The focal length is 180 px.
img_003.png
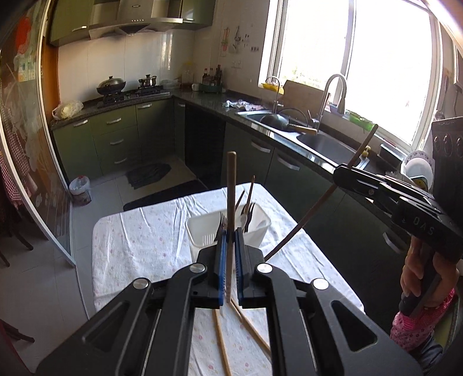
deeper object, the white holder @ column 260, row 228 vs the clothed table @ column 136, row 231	clothed table
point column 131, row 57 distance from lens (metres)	1.427
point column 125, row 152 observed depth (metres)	1.595
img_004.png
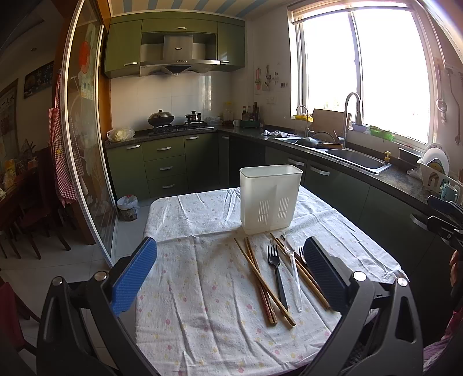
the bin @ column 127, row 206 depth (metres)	1.605
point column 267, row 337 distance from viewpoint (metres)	0.199
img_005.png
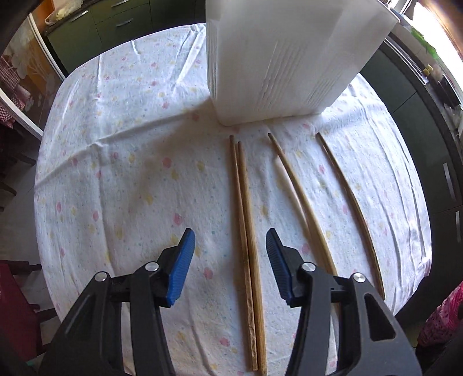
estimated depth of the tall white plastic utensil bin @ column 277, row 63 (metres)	0.095
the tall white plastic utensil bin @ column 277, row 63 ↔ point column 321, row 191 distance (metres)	0.120
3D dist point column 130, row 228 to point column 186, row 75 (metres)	0.183
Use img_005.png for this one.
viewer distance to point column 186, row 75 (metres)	0.182
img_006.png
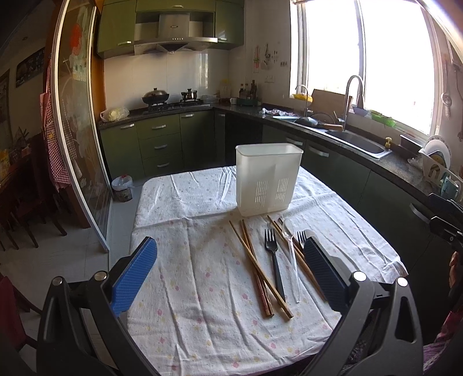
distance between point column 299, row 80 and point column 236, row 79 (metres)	0.965
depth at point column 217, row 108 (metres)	1.750
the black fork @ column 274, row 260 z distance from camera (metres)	0.311
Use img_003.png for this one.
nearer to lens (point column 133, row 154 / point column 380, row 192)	point column 380, row 192
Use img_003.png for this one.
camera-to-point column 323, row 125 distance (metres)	1.108
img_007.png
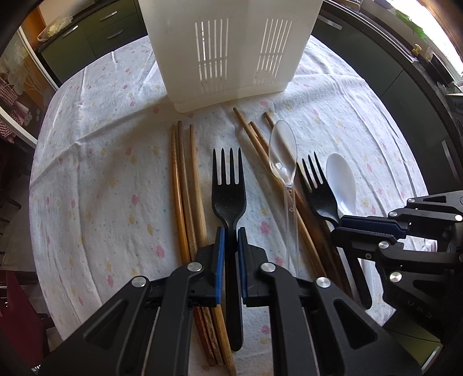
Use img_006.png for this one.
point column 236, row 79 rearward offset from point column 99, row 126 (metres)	0.762
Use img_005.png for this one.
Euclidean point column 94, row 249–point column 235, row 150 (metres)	0.162
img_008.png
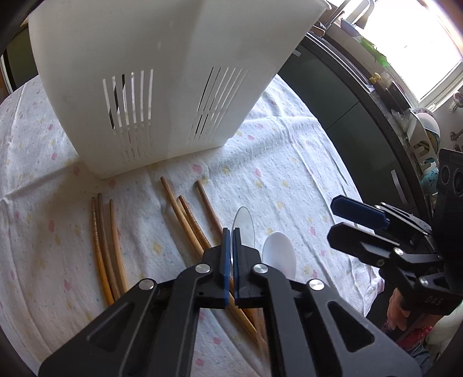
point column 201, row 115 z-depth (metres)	0.112
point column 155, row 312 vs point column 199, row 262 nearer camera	point column 155, row 312
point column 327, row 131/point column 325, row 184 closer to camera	point column 325, row 184
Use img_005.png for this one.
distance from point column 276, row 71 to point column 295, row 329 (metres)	0.216
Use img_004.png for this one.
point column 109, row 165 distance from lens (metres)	1.560
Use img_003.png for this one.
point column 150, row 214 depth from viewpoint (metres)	0.490
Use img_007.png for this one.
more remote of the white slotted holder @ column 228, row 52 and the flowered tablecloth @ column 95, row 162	flowered tablecloth
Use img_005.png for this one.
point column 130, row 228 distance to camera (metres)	0.132
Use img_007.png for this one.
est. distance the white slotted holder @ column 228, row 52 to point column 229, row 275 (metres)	0.164
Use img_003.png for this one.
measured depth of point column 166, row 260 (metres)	0.384
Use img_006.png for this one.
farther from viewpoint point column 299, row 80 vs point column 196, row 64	point column 196, row 64
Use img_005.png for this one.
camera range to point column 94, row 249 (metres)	0.123
